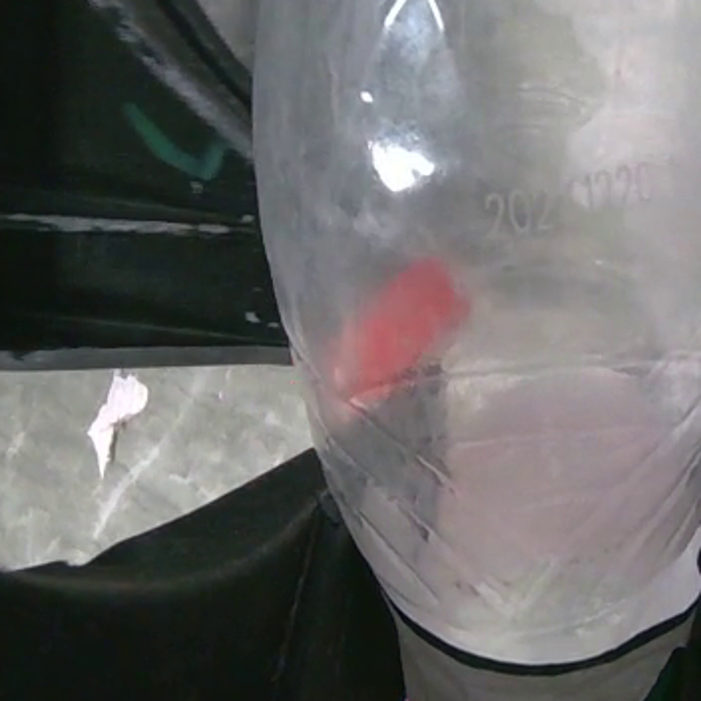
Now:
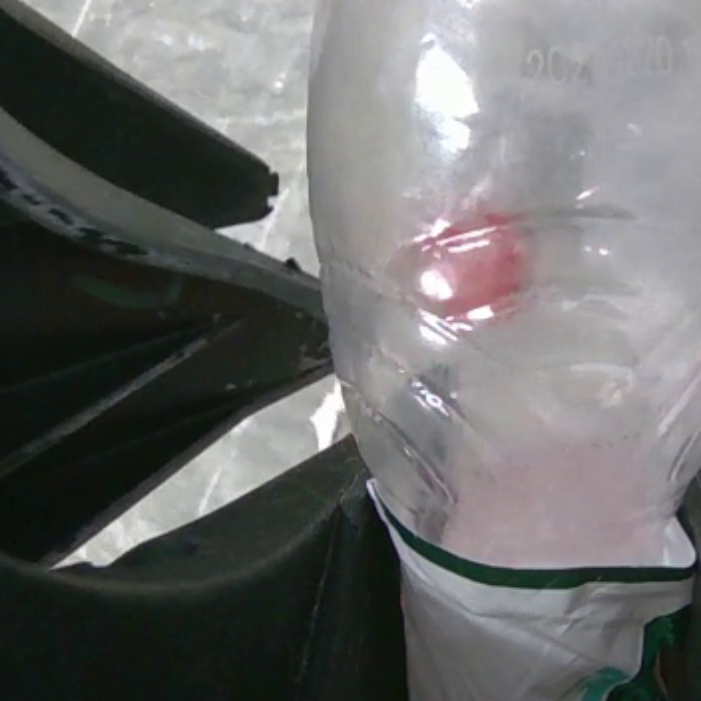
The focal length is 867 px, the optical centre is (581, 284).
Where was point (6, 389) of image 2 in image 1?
moved
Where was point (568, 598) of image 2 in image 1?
moved
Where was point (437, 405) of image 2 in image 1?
moved
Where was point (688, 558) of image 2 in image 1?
on the gripper
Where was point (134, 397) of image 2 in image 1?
moved
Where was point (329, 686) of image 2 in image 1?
on the gripper
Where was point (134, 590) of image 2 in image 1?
on the gripper
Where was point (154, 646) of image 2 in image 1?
on the gripper
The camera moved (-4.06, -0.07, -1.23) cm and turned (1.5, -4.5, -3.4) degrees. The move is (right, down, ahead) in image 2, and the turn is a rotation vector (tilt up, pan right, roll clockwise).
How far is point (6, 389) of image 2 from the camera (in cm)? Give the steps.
Match in image 1: it moved, so can't triangulate
Depth by eye ≈ 12.2 cm
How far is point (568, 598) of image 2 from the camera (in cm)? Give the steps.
Match in image 1: it moved, so can't triangulate
Depth by eye ≈ 8.6 cm
